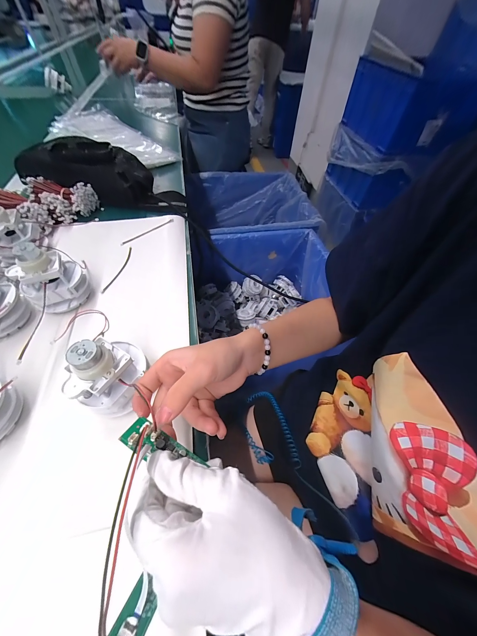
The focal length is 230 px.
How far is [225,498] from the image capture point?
132 mm

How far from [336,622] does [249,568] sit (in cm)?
5.5

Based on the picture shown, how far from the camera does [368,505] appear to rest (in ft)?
0.880

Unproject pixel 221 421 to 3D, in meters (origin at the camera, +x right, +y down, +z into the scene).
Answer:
(-0.015, 0.090, 0.199)

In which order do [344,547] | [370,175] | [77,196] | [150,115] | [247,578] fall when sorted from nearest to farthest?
1. [247,578]
2. [344,547]
3. [77,196]
4. [150,115]
5. [370,175]

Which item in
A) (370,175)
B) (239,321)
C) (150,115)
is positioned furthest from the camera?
(370,175)

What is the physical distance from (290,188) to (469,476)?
103.5 cm

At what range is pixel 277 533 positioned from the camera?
127mm

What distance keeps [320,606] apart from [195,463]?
0.313ft

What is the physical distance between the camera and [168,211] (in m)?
0.457

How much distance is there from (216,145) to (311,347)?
3.755 ft

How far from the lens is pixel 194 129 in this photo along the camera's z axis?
1.036m

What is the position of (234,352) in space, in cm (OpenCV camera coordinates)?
(-0.3, 3.1, 20.3)

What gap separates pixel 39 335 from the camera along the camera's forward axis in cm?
29.3

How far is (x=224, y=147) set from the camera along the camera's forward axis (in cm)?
106.2

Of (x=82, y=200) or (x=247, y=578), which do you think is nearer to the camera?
(x=247, y=578)

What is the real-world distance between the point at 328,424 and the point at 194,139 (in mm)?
1218

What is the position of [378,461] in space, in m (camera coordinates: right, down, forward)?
(0.135, 0.140, 0.221)

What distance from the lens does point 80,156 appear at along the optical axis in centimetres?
44.6

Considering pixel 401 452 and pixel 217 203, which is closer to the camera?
pixel 401 452

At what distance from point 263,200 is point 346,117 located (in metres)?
1.268

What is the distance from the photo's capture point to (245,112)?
1026 millimetres

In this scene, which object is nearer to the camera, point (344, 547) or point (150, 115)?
point (344, 547)
